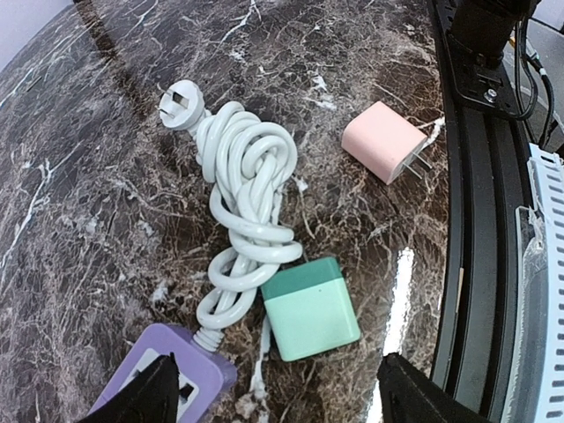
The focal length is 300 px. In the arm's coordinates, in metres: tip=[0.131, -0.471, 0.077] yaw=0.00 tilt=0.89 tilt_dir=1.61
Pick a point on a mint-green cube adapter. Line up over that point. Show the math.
Mint-green cube adapter: at (311, 307)
Spot straight below the gripper: (288, 366)
Offset right in the picture ≈ 0.013 m
Offset up in the picture ≈ 0.028 m
Picture right, in the arm's axes = (cos(yaw), sin(yaw)) = (cos(0.00), sin(0.00)) = (1.000, 0.000)
Picture up, in the arm's axes = (-sin(yaw), cos(yaw)) = (0.000, 1.000)
Move = offset right × picture right + offset up × picture up = 0.013 × (1.000, 0.000) + 0.028 × (0.000, 1.000) = (0.013, 0.028) m
Goal = tip + move = (0.131, -0.471) + (0.013, 0.028) = (0.144, -0.443) m
Distance to move = √(0.013² + 0.028²) = 0.031 m
Lined up already (within 0.02 m)? 0.031 ≥ 0.02, so no
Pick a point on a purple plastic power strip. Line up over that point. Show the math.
Purple plastic power strip: at (181, 347)
Spot straight below the gripper: (288, 366)
Offset right in the picture ≈ -0.049 m
Offset up in the picture ≈ 0.008 m
Picture right, in the arm's axes = (cos(yaw), sin(yaw)) = (cos(0.00), sin(0.00)) = (1.000, 0.000)
Picture up, in the arm's axes = (-sin(yaw), cos(yaw)) = (0.000, 1.000)
Move = offset right × picture right + offset up × picture up = -0.049 × (1.000, 0.000) + 0.008 × (0.000, 1.000) = (-0.049, 0.008) m
Goal = tip + move = (0.131, -0.471) + (-0.049, 0.008) = (0.082, -0.463) m
Distance to move = √((-0.049)² + 0.008²) = 0.050 m
Lined up already (within 0.02 m)? 0.050 ≥ 0.02, so no
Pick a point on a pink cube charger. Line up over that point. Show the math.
Pink cube charger: at (381, 141)
Spot straight below the gripper: (288, 366)
Offset right in the picture ≈ 0.063 m
Offset up in the picture ≈ 0.125 m
Picture right, in the arm's axes = (cos(yaw), sin(yaw)) = (cos(0.00), sin(0.00)) = (1.000, 0.000)
Picture up, in the arm's axes = (-sin(yaw), cos(yaw)) = (0.000, 1.000)
Move = offset right × picture right + offset up × picture up = 0.063 × (1.000, 0.000) + 0.125 × (0.000, 1.000) = (0.063, 0.125) m
Goal = tip + move = (0.131, -0.471) + (0.063, 0.125) = (0.194, -0.346) m
Distance to move = √(0.063² + 0.125²) = 0.140 m
Lined up already (within 0.02 m)? 0.140 ≥ 0.02, so no
